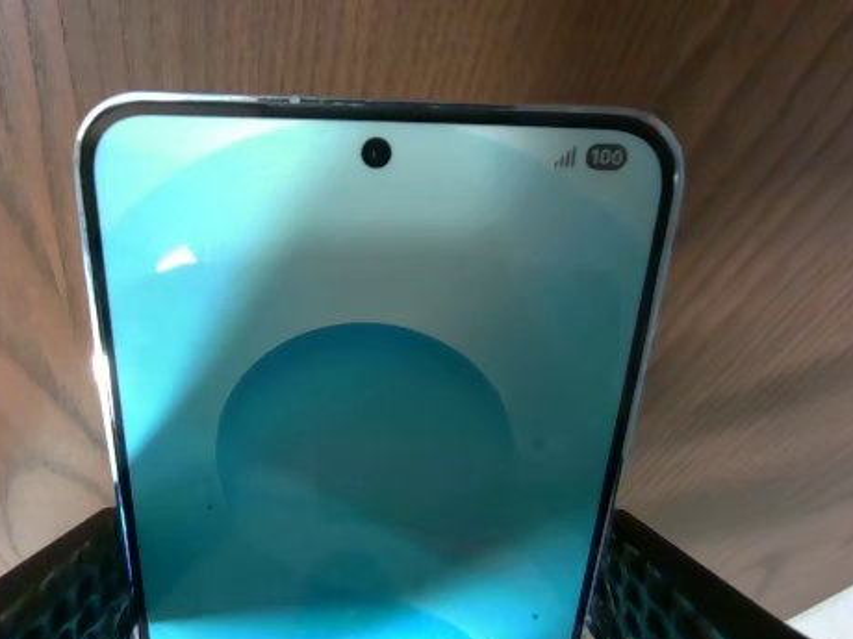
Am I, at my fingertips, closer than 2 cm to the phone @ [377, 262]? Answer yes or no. no
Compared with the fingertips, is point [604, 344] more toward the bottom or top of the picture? top
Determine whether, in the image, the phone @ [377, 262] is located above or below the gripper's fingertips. above
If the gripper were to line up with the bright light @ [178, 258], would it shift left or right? left
